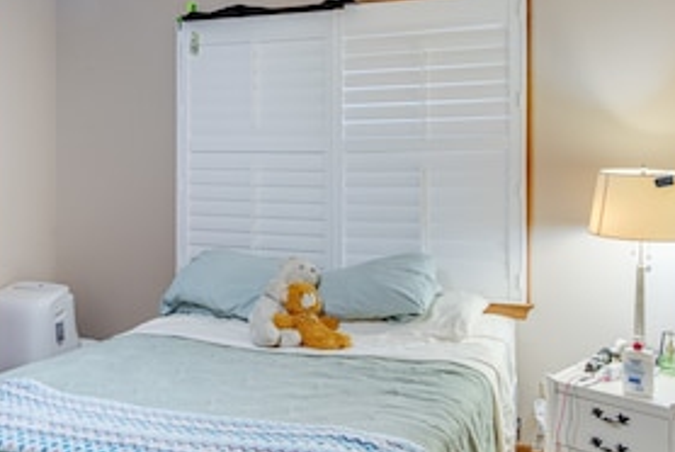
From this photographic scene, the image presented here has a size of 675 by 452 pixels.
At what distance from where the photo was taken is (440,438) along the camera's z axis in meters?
1.92

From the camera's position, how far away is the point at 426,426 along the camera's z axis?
1.95 metres

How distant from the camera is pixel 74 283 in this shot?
4145 millimetres

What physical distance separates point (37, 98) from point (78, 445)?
279 cm

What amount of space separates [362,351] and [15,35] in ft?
8.83

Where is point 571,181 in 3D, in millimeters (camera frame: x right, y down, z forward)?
(1020, -207, 3037)

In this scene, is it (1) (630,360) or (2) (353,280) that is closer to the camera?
(1) (630,360)

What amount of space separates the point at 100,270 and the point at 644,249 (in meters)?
2.91

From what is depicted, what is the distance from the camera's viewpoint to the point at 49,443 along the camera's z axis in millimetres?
1761

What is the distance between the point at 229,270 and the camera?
3.25 m

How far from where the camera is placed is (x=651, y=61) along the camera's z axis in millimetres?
2849

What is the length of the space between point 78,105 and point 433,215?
2223mm

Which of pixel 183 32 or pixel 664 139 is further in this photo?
pixel 183 32

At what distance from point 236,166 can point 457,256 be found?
1232mm

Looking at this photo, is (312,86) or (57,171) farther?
(57,171)

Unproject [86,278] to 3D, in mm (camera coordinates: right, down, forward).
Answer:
(-1483, 292, 4112)

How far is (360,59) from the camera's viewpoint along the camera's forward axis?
3.29 metres

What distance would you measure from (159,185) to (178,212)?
10.0 inches

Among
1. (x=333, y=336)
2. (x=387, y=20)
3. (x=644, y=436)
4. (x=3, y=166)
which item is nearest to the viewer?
(x=644, y=436)

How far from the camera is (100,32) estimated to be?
12.9 feet

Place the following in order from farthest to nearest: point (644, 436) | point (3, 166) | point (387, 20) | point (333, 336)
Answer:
point (3, 166) → point (387, 20) → point (333, 336) → point (644, 436)

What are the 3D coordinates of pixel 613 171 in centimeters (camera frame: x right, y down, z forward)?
(106, -22, 269)

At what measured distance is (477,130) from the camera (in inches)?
123
